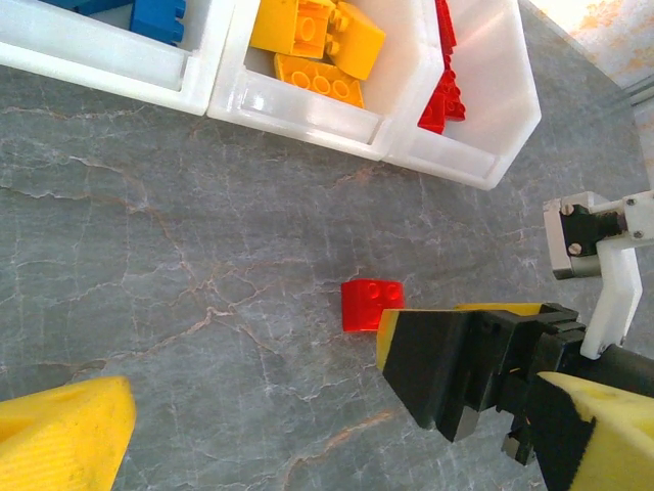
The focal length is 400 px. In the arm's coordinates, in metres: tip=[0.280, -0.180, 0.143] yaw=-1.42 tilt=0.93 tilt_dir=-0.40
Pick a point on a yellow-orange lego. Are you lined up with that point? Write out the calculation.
Yellow-orange lego: pixel (319, 77)
Going straight down, the gripper lands at: (178, 384)
Offset right in the image ≈ 0.065 m
Offset up in the image ≈ 0.191 m
Image right, in the arm's axes = (cos(yaw), sin(yaw)) = (cos(-1.42), sin(-1.42)) = (0.150, -0.989)
Image up, in the arm's axes = (-sin(yaw), cos(yaw)) = (0.989, 0.150)
Move = offset right × image right + offset up × image up = 0.065 × (0.150, -0.989) + 0.191 × (0.989, 0.150) = (0.199, -0.036) m
New position = tip + move = (0.280, -0.180) + (0.199, -0.036) = (0.479, -0.216) m
Distance to move = √(0.199² + (-0.036)²) = 0.202 m
Lined up (within 0.02 m)? 0.202 ≥ 0.02, so no
